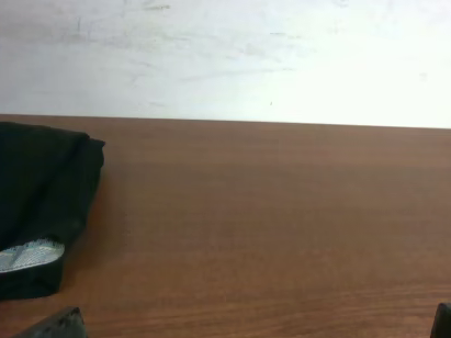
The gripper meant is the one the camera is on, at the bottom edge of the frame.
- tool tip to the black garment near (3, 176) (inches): 12.8
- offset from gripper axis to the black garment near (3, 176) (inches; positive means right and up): -9.1, -2.0
